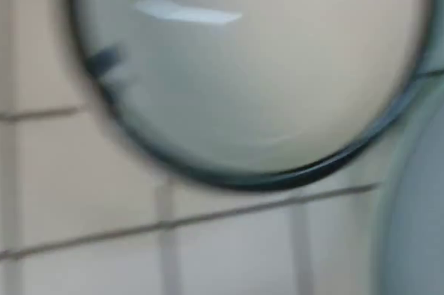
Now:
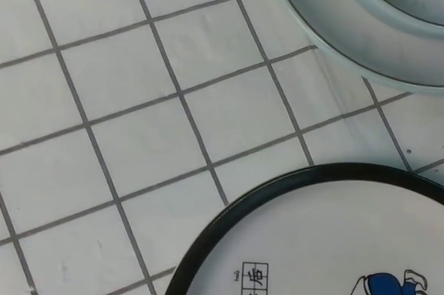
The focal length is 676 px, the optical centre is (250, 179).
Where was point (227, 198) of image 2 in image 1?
out of view
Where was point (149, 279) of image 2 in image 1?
out of view
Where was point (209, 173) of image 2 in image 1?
out of view
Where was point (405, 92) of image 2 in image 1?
out of view
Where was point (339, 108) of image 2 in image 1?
out of view
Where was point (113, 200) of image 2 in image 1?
out of view
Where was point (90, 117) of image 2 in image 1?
out of view
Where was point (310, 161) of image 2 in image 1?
out of view
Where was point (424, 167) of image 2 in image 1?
out of view
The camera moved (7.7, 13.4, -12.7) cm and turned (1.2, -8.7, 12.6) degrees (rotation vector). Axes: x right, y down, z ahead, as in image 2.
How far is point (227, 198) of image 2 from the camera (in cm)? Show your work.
Same point in image 1: out of view, so can't triangulate
Depth by eye ~ 32.3 cm
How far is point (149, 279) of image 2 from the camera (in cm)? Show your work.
Same point in image 1: out of view, so can't triangulate
Depth by eye ~ 30.8 cm
